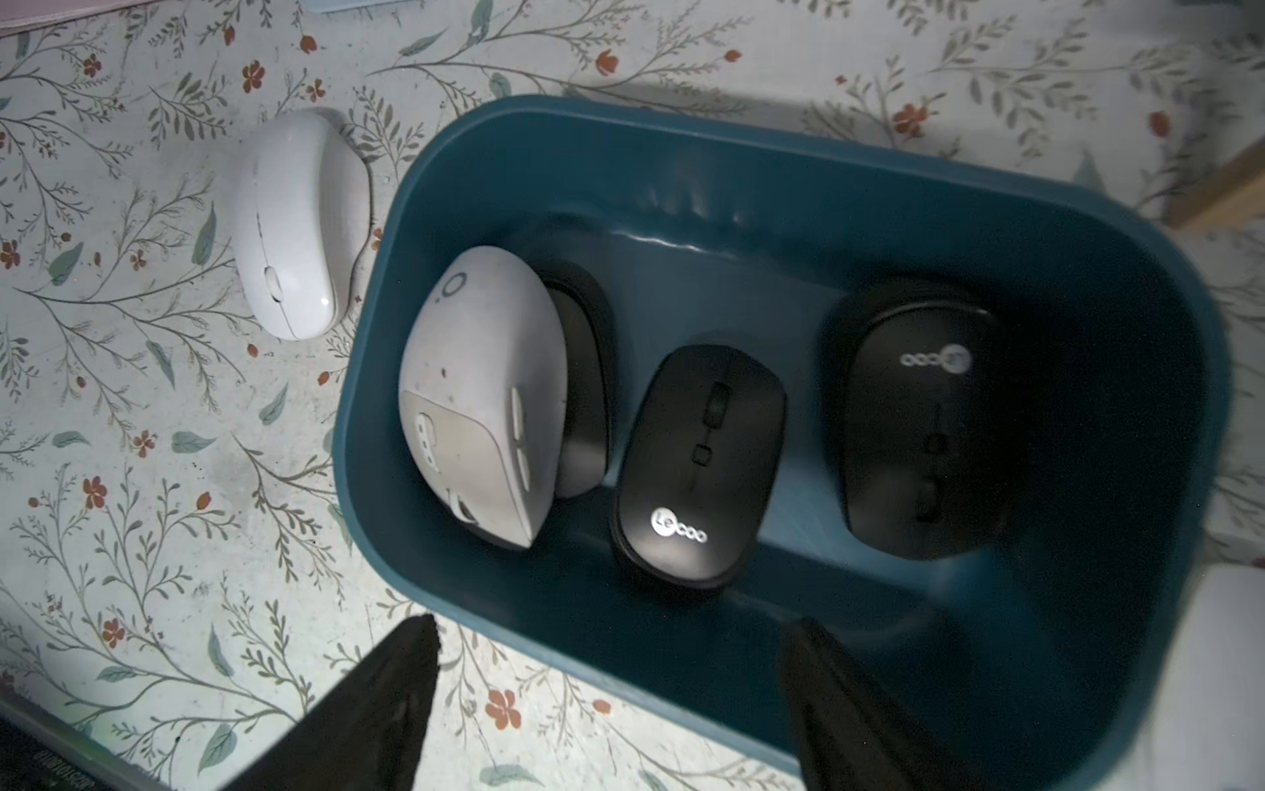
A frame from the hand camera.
Query: Exceeds 0.03 m in width: the bulky white-and-grey upright mouse at (479,399)? Answer yes or no.
Result: Yes
Query: Measure how far the larger black mouse at (924,419) and the dark teal plastic storage box at (683,130) are from each other. Answer in metres.
Result: They're about 0.118 m apart.
Query: For the pale logo at (665,524) and the dark teal plastic storage box at (683,130), whose distance to the camera is larger?
Result: It would be the pale logo.
